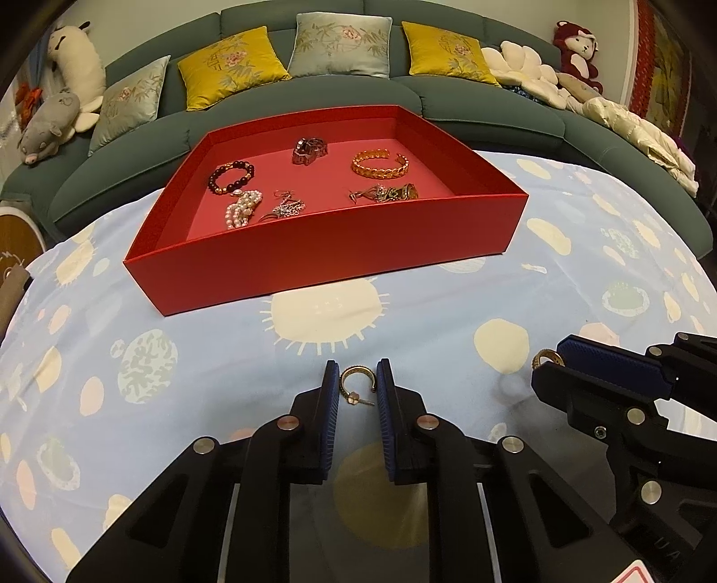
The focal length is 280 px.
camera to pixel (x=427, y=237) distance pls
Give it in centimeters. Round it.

15 cm

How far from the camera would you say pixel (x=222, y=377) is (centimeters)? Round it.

13 cm

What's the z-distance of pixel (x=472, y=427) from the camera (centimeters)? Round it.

11 cm

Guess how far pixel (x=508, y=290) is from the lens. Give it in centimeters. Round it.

16 cm

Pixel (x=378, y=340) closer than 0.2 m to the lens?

yep

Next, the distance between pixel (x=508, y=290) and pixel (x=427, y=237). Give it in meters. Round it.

0.06 m

